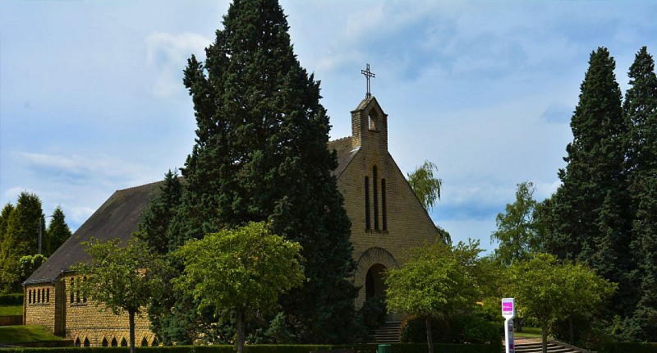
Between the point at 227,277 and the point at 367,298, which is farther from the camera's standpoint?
the point at 367,298

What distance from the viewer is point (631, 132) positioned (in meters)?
44.3

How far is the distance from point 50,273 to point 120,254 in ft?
86.5

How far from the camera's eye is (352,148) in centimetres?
3875

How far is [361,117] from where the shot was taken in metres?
38.8

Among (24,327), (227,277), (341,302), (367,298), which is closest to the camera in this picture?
(227,277)

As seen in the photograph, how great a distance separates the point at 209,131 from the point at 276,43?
5.06 m

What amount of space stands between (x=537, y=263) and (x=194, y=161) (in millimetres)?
17168

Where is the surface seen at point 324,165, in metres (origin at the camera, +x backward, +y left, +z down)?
(-32.03, 0.17, -0.50)

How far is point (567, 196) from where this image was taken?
4562 centimetres

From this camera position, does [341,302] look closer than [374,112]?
Yes

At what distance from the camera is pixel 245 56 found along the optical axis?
32.0 m

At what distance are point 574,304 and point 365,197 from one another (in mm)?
11897

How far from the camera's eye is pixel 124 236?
4728 cm

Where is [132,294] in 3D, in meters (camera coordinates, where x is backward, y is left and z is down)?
(-28.11, 7.82, 4.71)

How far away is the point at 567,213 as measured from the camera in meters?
45.4

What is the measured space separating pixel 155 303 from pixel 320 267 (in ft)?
25.3

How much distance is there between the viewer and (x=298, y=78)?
3212cm

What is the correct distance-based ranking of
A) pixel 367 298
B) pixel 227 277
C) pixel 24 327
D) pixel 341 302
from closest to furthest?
pixel 227 277 → pixel 341 302 → pixel 367 298 → pixel 24 327

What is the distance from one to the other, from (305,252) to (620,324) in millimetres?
23346

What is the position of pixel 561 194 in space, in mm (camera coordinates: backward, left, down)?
(-45969, -15206, 1153)

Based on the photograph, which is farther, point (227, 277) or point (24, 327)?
point (24, 327)

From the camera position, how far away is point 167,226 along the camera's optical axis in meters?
36.0
